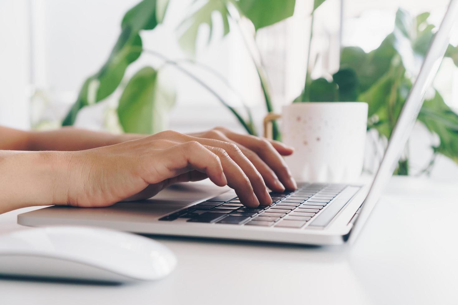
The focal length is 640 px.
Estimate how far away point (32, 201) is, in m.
0.44
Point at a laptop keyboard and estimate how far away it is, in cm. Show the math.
Pixel: (275, 213)
Endpoints: (160, 219), (358, 190)
Size in pixels = √((358 − 160)² + (219 − 190)²) = 200 px
True size ≈ 13.7 cm
Distance from the camera = focal length × true size / size in pixels = 640 × 13.7 / 200 = 43.8 cm
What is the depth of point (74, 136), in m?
0.64
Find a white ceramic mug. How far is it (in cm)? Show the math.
Pixel: (324, 139)
Endpoints: (264, 120), (363, 153)
Size in pixels = √((363 − 264)² + (153 − 120)²) = 104 px
True size ≈ 10.4 cm
Distance from the camera = focal length × true size / size in pixels = 640 × 10.4 / 104 = 64.0 cm
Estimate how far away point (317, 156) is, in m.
0.64
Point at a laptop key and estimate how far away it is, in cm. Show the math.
Pixel: (208, 218)
Endpoints: (187, 220), (226, 215)
Size in pixels = √((226 − 187)² + (220 − 215)²) = 39 px
True size ≈ 2.5 cm
Distance from the camera = focal length × true size / size in pixels = 640 × 2.5 / 39 = 41.0 cm
